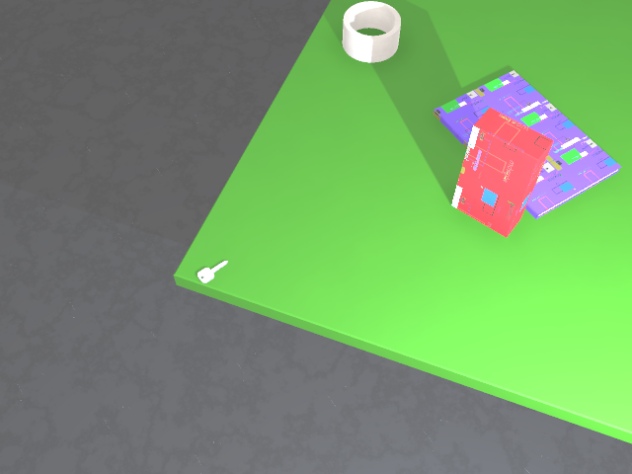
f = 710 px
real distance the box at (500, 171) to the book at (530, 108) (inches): 10.0
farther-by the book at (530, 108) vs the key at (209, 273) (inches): 6.1
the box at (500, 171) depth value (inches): 34.9
